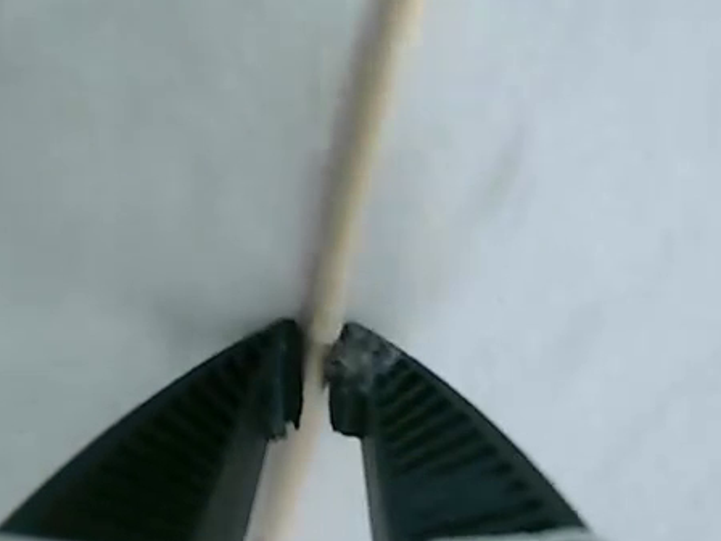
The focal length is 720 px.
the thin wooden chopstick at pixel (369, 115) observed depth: 118 mm
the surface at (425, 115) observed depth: 118 mm
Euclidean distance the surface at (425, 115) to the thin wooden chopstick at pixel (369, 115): 9 mm
